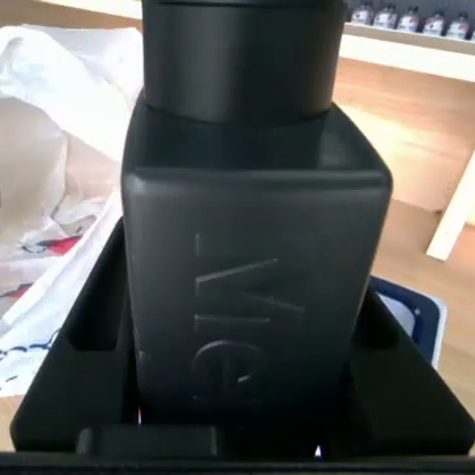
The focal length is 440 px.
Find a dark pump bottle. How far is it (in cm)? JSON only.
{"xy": [257, 176], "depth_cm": 5.3}
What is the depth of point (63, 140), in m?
0.442
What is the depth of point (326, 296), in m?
0.061
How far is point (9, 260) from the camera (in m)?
0.344
